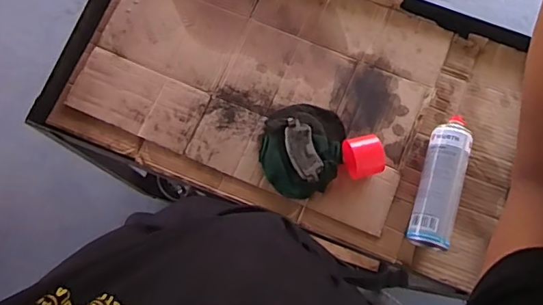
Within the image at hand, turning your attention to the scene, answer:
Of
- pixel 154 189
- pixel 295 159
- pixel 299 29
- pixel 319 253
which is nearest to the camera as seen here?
pixel 319 253

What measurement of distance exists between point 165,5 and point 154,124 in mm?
224

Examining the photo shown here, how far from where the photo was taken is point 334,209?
0.80 metres

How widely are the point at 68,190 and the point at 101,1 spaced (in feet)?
3.57

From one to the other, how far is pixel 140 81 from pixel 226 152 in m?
0.20

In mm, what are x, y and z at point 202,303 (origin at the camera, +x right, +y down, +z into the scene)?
(-49, 108, 352)

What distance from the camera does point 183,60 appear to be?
2.851 ft

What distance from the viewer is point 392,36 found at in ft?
2.85

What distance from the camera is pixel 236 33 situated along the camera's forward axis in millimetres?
885

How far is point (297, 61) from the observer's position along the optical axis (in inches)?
34.37

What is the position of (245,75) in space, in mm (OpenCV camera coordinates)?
(-45, -135, 863)

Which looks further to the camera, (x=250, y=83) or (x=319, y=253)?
(x=250, y=83)

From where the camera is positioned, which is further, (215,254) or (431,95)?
(431,95)

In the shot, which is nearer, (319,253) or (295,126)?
(319,253)

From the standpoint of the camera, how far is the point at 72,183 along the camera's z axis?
1.79m

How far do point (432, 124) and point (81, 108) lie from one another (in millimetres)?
602

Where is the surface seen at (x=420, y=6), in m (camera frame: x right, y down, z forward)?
(0.267, -0.262, 0.883)

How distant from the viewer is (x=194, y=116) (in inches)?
33.30

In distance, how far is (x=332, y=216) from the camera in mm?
797

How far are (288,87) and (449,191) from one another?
31.9 centimetres

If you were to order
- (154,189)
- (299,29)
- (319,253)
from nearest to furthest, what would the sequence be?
(319,253) → (299,29) → (154,189)

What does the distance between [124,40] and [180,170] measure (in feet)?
0.84

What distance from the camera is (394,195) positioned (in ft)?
2.67
